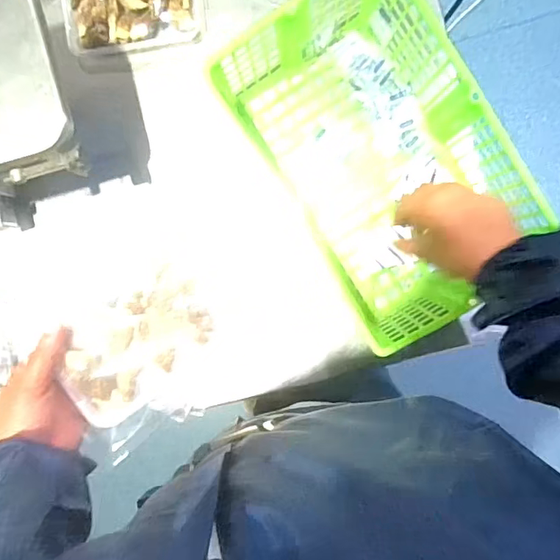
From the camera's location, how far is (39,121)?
428 millimetres

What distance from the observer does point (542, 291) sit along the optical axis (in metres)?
0.370

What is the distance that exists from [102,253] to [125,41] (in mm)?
250

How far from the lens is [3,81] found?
430 millimetres

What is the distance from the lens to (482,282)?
0.409m

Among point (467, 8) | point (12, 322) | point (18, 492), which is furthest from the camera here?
point (467, 8)

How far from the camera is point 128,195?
1.977ft

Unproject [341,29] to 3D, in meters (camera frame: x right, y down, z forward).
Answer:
(0.069, -0.286, 0.574)

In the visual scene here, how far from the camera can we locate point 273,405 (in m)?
0.600

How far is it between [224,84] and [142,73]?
15.0 cm

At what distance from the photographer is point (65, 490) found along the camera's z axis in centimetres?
36.6

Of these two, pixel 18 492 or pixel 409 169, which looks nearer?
pixel 18 492

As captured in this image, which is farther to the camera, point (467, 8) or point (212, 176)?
point (467, 8)

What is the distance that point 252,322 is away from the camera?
2.075 feet

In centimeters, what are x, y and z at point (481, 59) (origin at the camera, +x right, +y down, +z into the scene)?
(54.7, -59.9, 138.9)

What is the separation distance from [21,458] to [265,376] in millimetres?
330

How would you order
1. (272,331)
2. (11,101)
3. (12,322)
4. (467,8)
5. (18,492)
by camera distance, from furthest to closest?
1. (467,8)
2. (272,331)
3. (12,322)
4. (11,101)
5. (18,492)

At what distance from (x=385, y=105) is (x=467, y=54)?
0.976 meters

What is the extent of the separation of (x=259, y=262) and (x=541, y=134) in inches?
46.47

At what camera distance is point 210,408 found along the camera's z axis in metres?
0.608

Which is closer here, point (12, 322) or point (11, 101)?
point (11, 101)

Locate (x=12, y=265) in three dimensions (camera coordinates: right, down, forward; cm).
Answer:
(-31.2, -1.7, 56.0)

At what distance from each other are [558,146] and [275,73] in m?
1.177
